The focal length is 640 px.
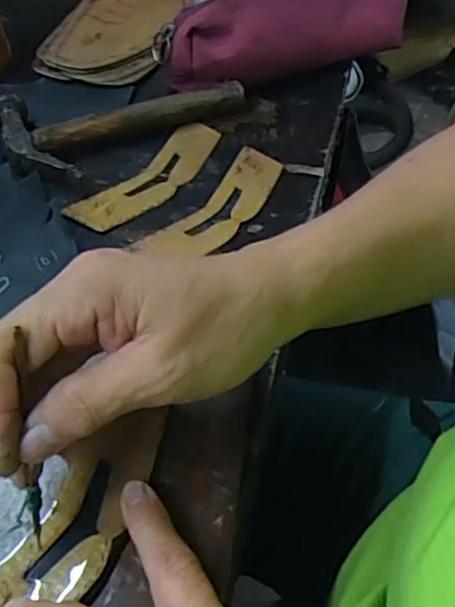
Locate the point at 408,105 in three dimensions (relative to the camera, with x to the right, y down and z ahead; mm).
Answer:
(492, -540, 1743)

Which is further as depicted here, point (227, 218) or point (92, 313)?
point (227, 218)

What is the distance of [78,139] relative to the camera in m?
0.461

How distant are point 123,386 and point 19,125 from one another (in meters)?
0.310

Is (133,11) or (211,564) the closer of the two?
(211,564)

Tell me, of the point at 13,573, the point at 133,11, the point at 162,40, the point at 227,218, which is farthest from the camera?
the point at 133,11

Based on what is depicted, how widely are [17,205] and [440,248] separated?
0.796ft

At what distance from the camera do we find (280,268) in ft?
0.818

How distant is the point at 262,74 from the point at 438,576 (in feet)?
1.286

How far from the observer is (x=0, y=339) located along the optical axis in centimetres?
21.7

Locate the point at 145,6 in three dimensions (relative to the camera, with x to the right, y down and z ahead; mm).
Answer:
(-79, -288, 602)

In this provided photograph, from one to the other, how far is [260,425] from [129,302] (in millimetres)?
141

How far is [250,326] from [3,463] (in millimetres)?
100

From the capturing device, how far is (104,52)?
544mm

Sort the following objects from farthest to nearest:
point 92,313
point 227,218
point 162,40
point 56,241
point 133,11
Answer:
point 133,11 > point 162,40 > point 227,218 > point 56,241 > point 92,313

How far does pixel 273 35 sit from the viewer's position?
0.508m

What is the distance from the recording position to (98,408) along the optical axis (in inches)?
8.78

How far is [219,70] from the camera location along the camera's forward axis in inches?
19.57

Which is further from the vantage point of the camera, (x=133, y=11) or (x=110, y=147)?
(x=133, y=11)

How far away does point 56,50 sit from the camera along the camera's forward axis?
546mm

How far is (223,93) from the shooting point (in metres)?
0.491

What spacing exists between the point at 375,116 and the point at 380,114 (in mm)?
15

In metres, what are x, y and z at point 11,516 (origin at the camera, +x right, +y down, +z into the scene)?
(-0.095, 0.093, 0.279)
